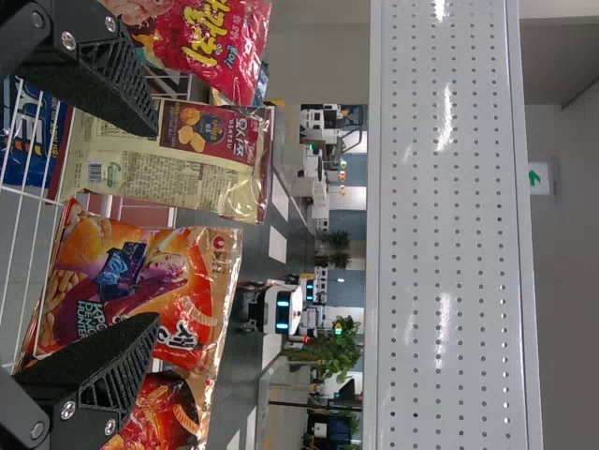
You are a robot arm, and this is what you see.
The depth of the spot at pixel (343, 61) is 2.108m.
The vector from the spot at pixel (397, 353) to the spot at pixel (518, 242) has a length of 0.198m.
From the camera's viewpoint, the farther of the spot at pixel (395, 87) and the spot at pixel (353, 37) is the spot at pixel (353, 37).
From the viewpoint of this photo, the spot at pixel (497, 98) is 0.469m away.
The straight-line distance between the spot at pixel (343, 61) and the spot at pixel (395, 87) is 1.802m.
